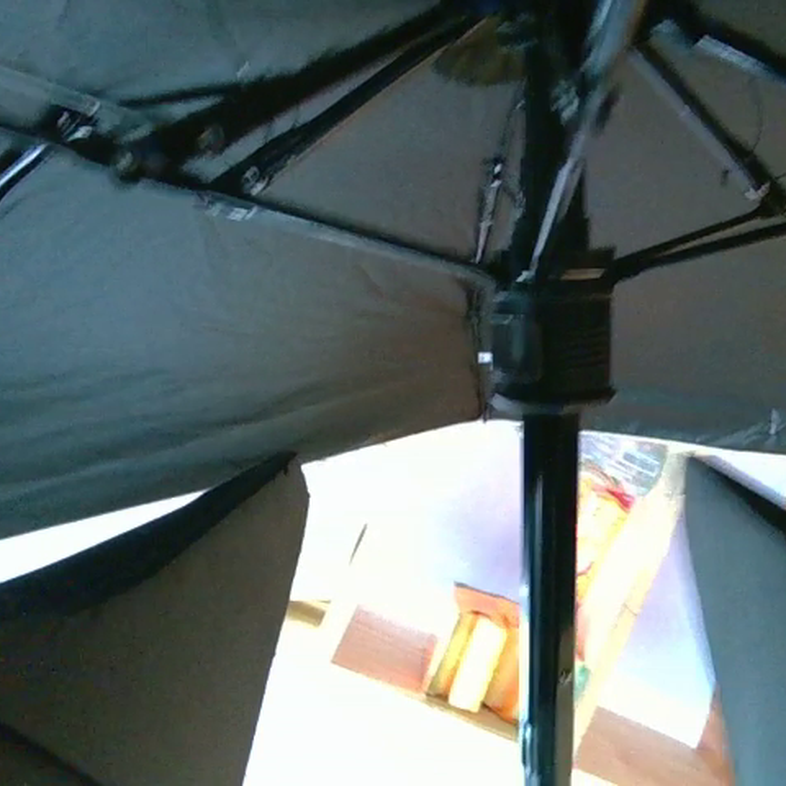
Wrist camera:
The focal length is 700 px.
Should the hand be moved left or right to match up with the thin black shaft at pixel column 549, row 429? Answer in JSON. -> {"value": "right"}
The thin black shaft at pixel column 549, row 429 is how far from the camera, in centimeters? Answer in JSON. -> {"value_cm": 11}
